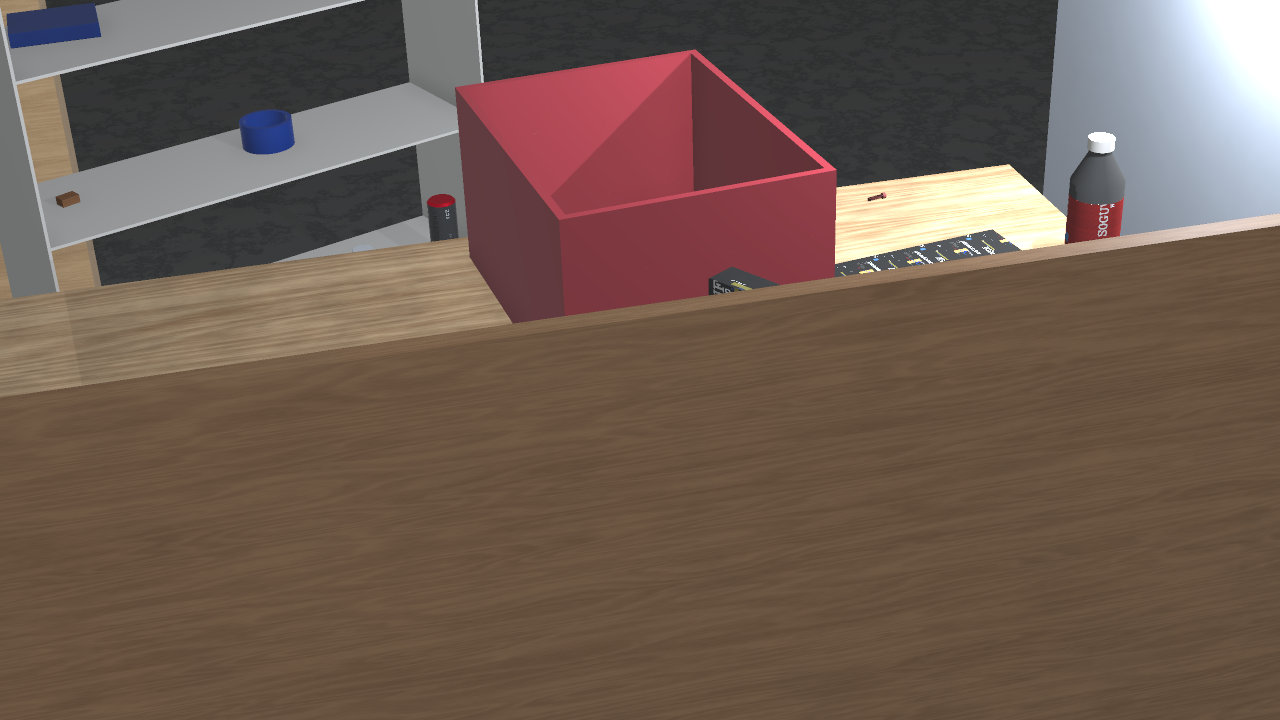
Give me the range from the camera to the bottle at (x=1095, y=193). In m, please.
2.08 m.
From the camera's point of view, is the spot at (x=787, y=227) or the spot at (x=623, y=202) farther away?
The spot at (x=623, y=202).
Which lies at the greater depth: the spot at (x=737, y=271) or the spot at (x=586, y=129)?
The spot at (x=586, y=129).
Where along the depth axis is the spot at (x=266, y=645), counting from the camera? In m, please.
1.38 m.
